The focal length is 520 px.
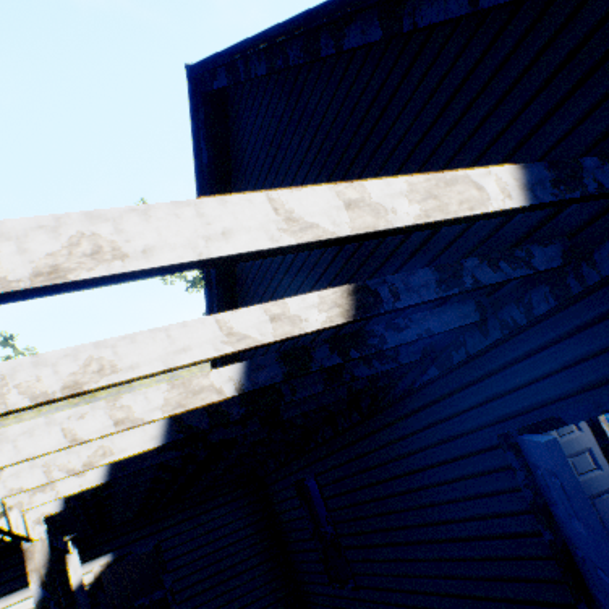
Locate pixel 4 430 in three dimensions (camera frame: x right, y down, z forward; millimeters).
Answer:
(-1298, 548, 2385)

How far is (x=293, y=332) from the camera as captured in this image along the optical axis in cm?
211

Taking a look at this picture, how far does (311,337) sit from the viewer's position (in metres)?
6.38

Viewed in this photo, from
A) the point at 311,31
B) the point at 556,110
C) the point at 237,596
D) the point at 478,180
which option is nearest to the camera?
the point at 478,180

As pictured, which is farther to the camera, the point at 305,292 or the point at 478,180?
the point at 305,292

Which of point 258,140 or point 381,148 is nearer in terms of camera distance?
point 381,148

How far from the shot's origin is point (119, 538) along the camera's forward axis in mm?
8746

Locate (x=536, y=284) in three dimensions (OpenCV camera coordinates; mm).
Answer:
(1489, -130, 3192)

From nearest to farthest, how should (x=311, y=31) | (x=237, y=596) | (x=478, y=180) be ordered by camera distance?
(x=478, y=180), (x=311, y=31), (x=237, y=596)

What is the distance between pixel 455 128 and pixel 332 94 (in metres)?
1.69

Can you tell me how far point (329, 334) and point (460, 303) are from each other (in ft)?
8.45

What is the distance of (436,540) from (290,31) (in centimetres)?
473

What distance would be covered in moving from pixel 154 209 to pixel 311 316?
1.04 meters

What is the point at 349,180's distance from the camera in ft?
16.1

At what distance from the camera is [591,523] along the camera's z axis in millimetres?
2484

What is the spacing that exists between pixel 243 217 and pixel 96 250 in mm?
344

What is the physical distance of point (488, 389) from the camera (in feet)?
12.4

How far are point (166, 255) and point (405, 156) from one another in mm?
3284

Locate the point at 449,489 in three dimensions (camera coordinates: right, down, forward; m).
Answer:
(1.29, 1.64, 4.48)

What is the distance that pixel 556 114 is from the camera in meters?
2.83

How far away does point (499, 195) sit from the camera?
1.65 m

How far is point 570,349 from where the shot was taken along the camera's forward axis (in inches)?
120

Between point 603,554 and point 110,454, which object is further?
point 110,454
